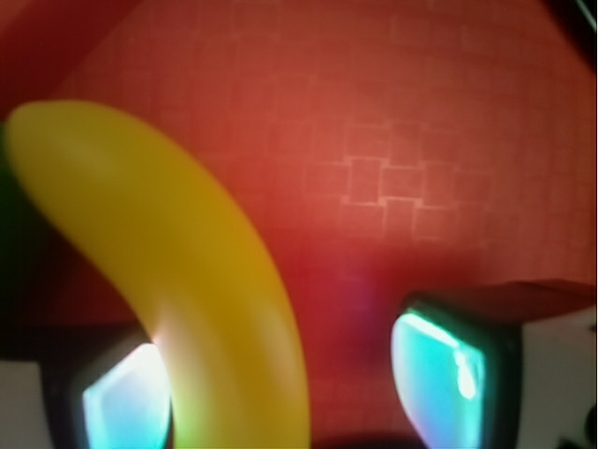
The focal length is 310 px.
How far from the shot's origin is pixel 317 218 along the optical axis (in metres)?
0.07

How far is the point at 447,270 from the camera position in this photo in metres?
0.07

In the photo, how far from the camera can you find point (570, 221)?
70mm

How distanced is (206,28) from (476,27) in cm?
6.0

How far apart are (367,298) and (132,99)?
6.6 cm

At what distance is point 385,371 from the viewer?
0.07m

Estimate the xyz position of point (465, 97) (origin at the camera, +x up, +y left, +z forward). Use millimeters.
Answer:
(29, -41, 66)

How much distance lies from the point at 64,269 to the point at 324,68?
0.07 metres

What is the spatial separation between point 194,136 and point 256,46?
23 mm

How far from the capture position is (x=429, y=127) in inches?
2.60

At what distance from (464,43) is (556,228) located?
49 millimetres

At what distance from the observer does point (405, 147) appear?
66mm

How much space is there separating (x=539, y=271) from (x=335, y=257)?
0.05 meters

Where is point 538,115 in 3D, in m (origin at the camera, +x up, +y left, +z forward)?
(0.027, -0.061, 0.068)

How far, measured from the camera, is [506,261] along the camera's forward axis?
0.229 feet

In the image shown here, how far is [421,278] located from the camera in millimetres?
69

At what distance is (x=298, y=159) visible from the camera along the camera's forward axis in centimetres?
6.5

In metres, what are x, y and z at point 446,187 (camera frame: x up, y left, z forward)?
(0.009, -0.036, 0.067)
